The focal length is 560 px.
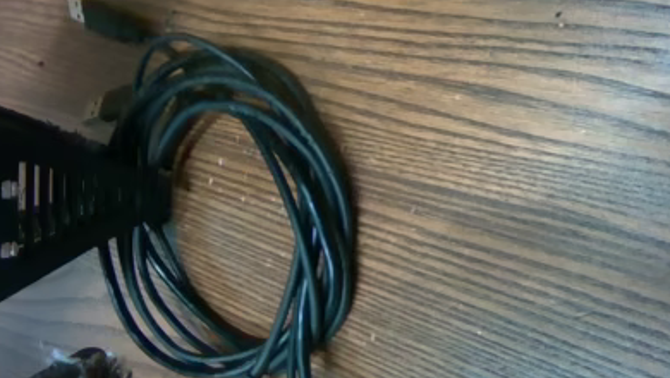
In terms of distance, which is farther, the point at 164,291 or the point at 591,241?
the point at 164,291

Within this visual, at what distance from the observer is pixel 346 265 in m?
0.203

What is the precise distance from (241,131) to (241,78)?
2.4 cm

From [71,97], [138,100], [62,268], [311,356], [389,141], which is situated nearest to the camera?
[389,141]

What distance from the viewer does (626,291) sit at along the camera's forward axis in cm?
14.9

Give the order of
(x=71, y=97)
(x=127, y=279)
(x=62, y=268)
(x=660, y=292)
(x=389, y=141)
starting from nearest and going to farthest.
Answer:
(x=660, y=292), (x=389, y=141), (x=127, y=279), (x=71, y=97), (x=62, y=268)

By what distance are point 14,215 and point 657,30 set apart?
0.697ft

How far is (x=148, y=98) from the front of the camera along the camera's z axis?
251 mm

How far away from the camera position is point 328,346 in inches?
8.58

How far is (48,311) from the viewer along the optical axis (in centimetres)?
34.4

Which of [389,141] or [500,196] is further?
[389,141]

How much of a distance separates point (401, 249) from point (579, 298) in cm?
6.2

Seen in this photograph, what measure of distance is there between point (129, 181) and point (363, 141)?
0.334 feet

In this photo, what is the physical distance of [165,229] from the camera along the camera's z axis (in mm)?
271

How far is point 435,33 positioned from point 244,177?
102 mm

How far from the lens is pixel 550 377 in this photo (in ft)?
0.542

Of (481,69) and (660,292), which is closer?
(660,292)

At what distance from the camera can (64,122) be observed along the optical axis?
12.40 inches

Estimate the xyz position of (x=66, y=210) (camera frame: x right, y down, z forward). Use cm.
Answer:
(-9.9, 0.8, 21.9)

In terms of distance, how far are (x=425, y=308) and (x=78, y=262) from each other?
0.213 metres

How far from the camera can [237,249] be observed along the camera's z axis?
0.798 ft

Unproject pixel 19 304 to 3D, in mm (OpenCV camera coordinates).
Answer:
(-190, 71, 365)

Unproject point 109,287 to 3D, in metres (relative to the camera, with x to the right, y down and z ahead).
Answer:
(-0.108, 0.048, 0.284)
